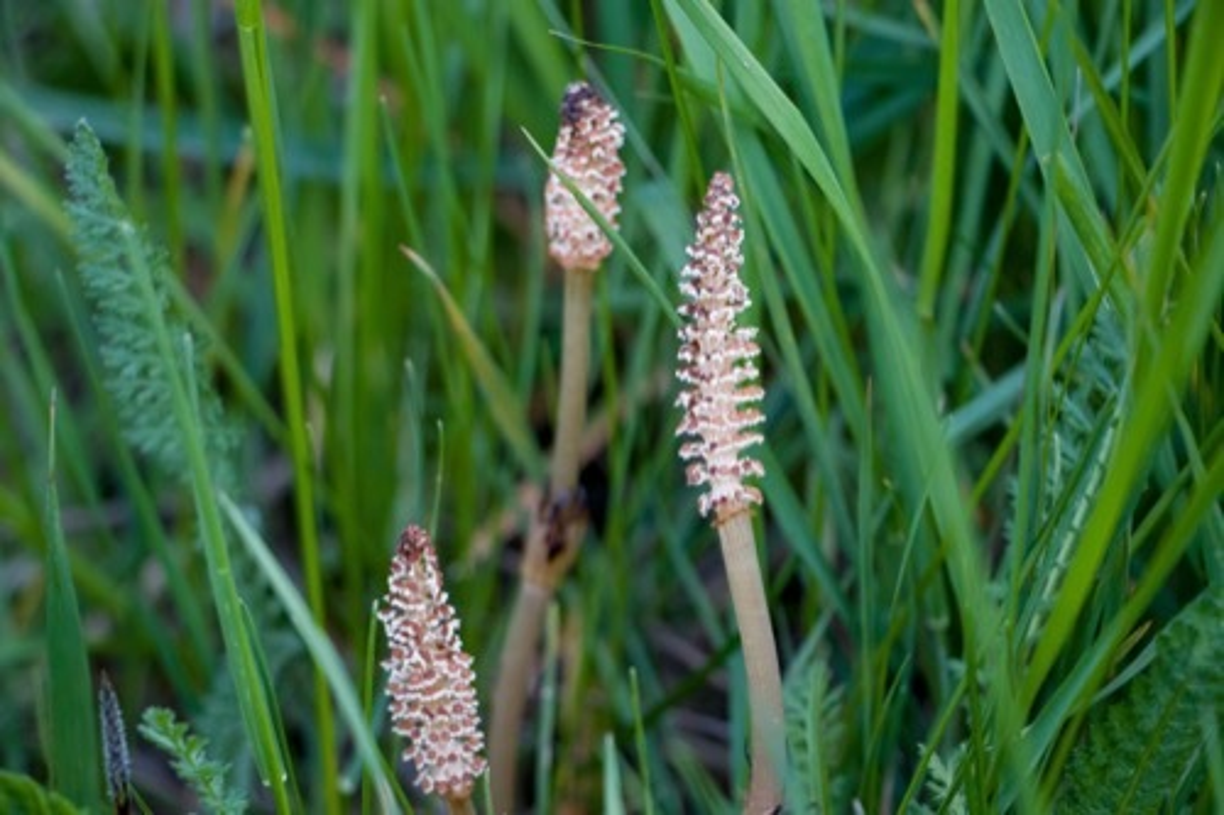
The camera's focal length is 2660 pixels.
I want to know how far the horsetail cone at (718, 360) is from the camera. Give it in cm. A rough figure will do. -> The distance from the camera to the horsetail cone at (718, 360) is 24 cm.
I want to know how far the fern-like leaf at (135, 316) is from the camera. Give it in cm. A rough figure will do. -> The distance from the camera to the fern-like leaf at (135, 316) is 29 cm.
I want to know how far the pale stem at (755, 662) is from the camera. Give it in cm. A rough figure will do. -> The distance from the camera to the pale stem at (755, 662) is 25 cm.
